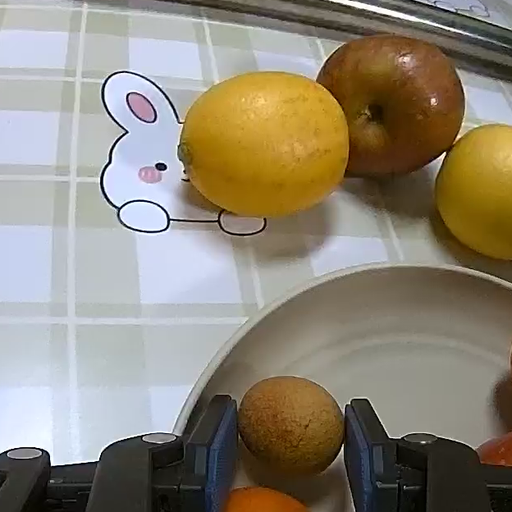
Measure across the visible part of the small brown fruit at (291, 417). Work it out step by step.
True span ≈ 2.5 cm
Endpoints: (291, 376), (291, 477)
Apparent span = 477 - 376 = 101 px
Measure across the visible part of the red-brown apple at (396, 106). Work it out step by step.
True span ≈ 5.9 cm
Endpoints: (373, 35), (417, 169)
Apparent span = sqrt((417 - 373)^2 + (169 - 35)^2) = 141 px
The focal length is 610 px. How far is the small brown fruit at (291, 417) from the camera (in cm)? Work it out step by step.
Distance from the camera = focal length * true span / apparent span = 610 * 2.5 / 101 = 15.1 cm
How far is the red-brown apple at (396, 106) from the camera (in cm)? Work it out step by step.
Distance from the camera = focal length * true span / apparent span = 610 * 5.9 / 141 = 25.5 cm
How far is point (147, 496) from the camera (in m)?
0.09
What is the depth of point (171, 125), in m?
0.26
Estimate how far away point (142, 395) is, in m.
0.18
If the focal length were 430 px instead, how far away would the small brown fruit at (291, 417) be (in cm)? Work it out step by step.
Distance from the camera = focal length * true span / apparent span = 430 * 2.5 / 101 = 10.6 cm
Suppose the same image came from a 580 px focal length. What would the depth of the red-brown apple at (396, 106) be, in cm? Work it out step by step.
Distance from the camera = focal length * true span / apparent span = 580 * 5.9 / 141 = 24.3 cm
